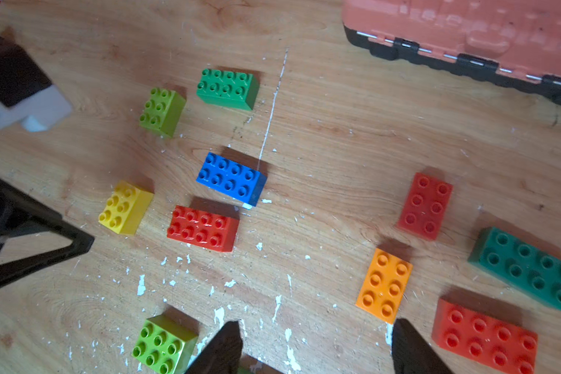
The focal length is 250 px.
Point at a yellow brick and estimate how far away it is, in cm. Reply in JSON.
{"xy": [126, 205], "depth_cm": 26.9}
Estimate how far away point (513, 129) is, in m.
0.230
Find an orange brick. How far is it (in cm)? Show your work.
Location: (390, 270)
Edges: (365, 279), (403, 293)
Apparent size = sqrt((403 - 365)^2 + (293 - 279)^2) = 40 px
Real size ≈ 3.1 cm
Depth = focal length * real size / apparent size = 250 * 3.1 / 40 = 19.4 cm
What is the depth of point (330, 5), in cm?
29.8
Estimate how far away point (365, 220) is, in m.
0.237
